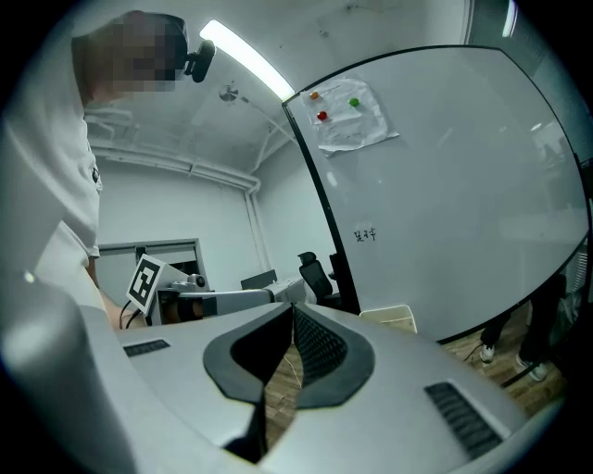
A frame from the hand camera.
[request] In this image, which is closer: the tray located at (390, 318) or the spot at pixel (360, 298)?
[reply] tray located at (390, 318)
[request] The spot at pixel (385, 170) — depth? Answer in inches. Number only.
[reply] 11.3
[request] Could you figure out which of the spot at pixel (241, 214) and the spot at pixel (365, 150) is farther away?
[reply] spot at pixel (241, 214)
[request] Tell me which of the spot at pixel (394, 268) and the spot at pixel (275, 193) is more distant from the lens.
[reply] spot at pixel (275, 193)
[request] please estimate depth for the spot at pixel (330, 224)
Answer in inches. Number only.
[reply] 14.1
